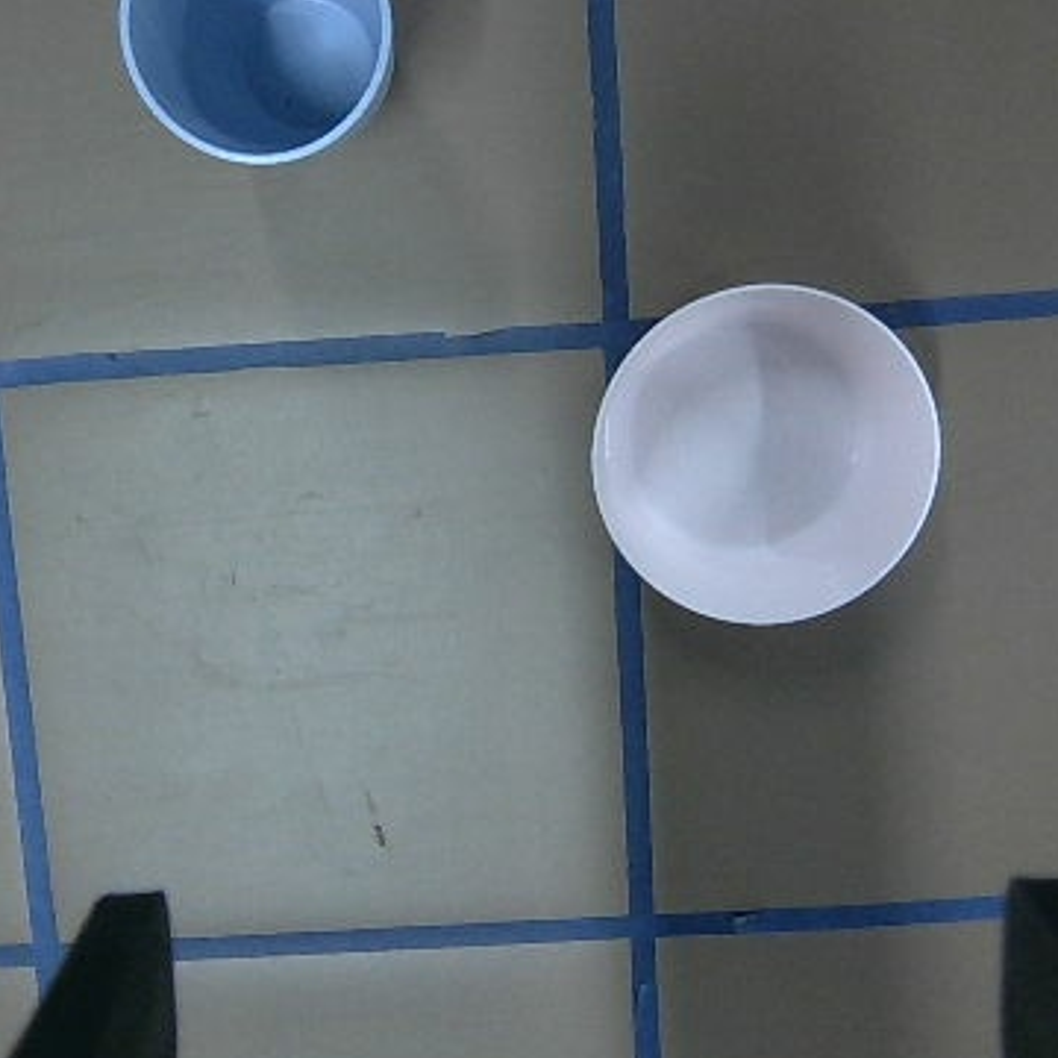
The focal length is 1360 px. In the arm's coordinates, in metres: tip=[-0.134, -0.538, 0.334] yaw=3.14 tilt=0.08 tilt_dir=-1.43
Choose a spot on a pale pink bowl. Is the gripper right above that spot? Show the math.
Pale pink bowl: pixel (765, 451)
Where the gripper would land: (525, 551)
Error right in the picture ≈ 0.086 m
Error up in the picture ≈ 0.035 m
Picture right, in the arm's axes = (cos(yaw), sin(yaw)) = (cos(3.14), sin(3.14)) = (-1.000, 0.002)
Picture up, in the arm's axes = (-sin(yaw), cos(yaw)) = (-0.002, -1.000)
Move = error right × picture right + error up × picture up = 0.086 × (-1.000, 0.002) + 0.035 × (-0.002, -1.000) = (-0.086, -0.035) m
Target = tip + move = (-0.134, -0.538) + (-0.086, -0.035) = (-0.220, -0.573) m
Distance to move = √((-0.086)² + (-0.035)²) = 0.093 m
Lined up (within 0.02 m)? 0.093 ≥ 0.02, so no
